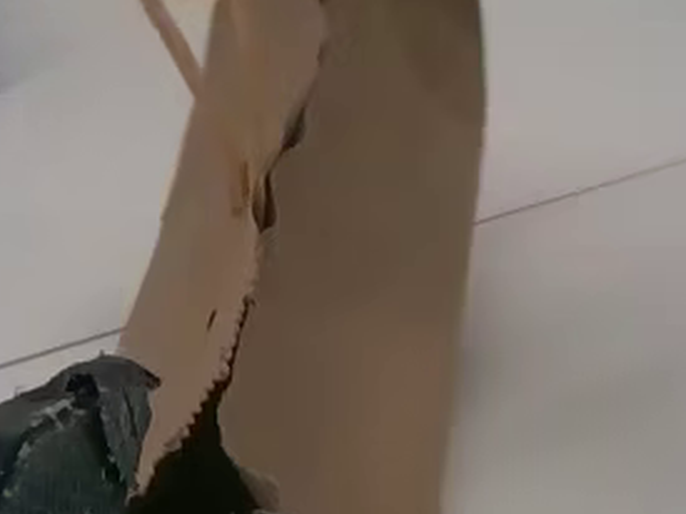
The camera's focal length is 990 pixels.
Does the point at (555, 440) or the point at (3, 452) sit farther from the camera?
That's the point at (555, 440).
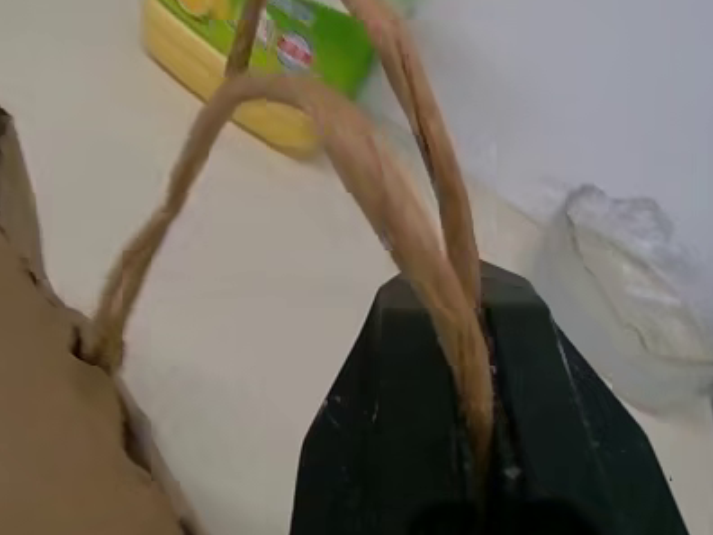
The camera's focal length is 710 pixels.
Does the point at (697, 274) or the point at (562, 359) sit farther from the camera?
That's the point at (697, 274).
